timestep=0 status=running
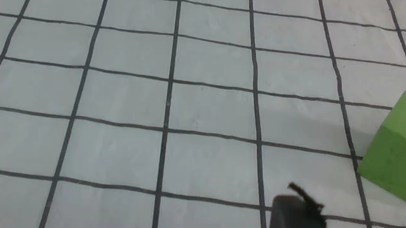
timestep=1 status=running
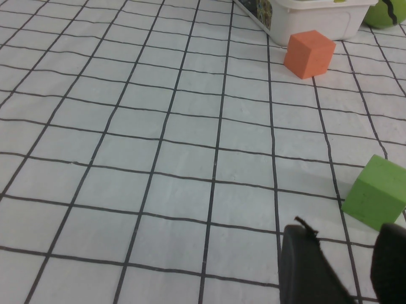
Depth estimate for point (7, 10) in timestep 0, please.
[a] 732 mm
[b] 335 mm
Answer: [b]
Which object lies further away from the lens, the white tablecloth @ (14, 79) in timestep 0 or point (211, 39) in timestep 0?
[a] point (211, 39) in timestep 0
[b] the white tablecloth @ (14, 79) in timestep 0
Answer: [a]
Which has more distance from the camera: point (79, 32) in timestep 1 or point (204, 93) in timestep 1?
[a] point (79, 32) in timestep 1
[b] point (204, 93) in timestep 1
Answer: [a]
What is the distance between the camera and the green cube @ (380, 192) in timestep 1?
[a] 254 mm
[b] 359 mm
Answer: [a]
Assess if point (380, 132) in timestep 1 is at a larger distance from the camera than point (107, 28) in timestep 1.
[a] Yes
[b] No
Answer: [b]
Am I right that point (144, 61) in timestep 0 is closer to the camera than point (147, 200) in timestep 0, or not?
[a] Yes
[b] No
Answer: [b]
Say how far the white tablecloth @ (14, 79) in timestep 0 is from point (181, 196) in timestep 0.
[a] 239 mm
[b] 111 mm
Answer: [b]
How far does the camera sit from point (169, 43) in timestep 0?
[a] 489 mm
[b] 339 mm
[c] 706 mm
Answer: [b]
